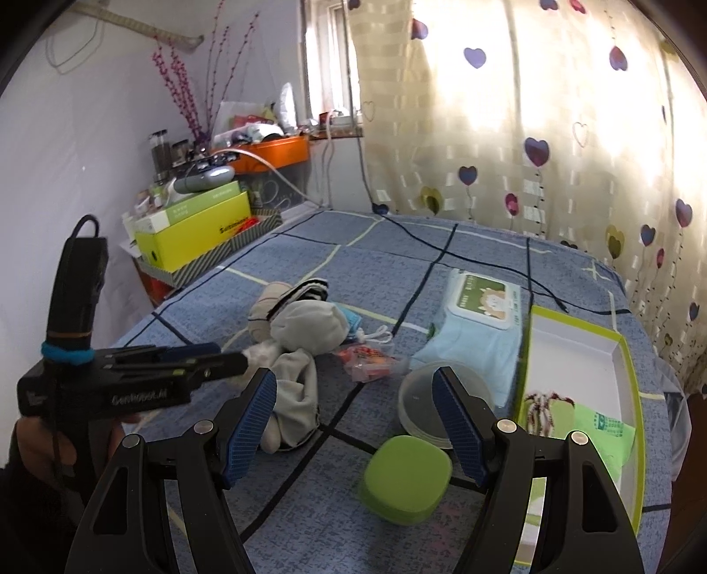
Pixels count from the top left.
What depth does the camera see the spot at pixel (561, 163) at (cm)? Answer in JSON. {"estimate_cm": 37.7}
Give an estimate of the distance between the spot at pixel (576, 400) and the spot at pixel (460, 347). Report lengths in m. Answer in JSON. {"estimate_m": 0.159}
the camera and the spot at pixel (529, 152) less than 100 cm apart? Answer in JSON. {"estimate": true}
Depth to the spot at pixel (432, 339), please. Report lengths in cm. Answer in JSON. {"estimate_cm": 23.1}
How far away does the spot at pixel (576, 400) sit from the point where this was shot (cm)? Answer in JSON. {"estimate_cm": 20.0}
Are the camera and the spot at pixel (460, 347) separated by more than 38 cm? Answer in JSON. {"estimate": false}
